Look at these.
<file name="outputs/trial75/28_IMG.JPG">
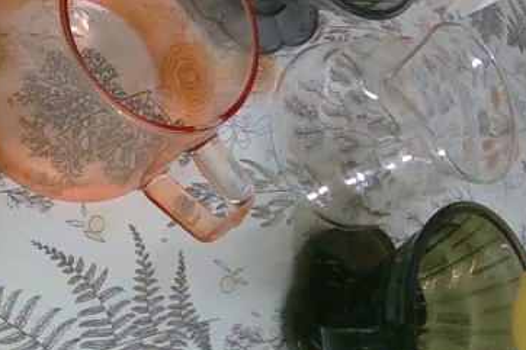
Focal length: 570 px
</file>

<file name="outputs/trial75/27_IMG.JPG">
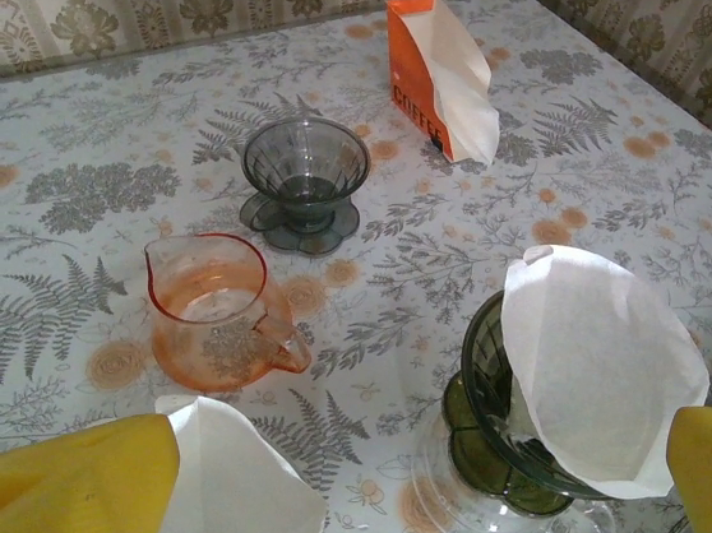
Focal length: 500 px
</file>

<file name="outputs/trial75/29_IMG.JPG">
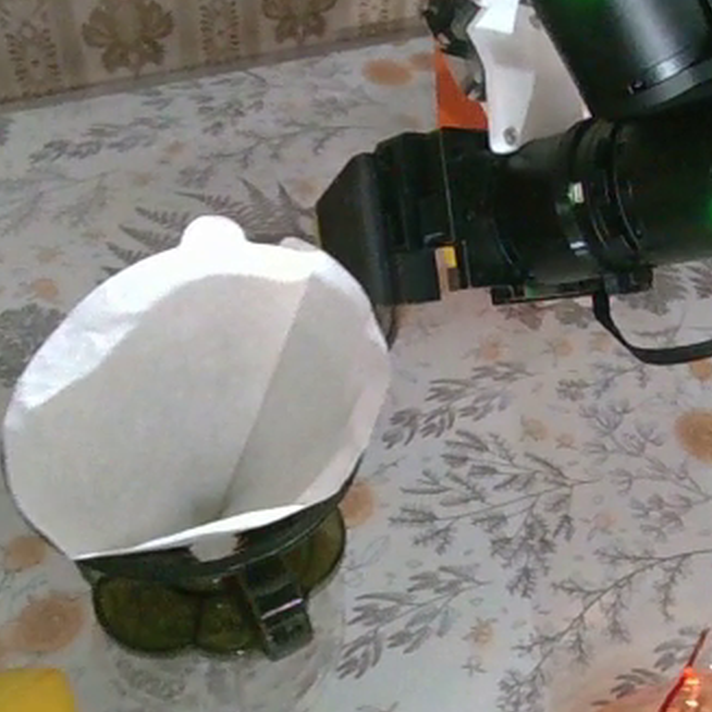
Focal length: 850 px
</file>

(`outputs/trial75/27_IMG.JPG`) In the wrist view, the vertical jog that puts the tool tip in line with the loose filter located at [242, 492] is 95 millimeters down.
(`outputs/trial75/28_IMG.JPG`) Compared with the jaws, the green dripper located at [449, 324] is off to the right.
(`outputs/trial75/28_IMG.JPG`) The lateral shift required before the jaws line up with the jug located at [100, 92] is 37 millimeters to the left.
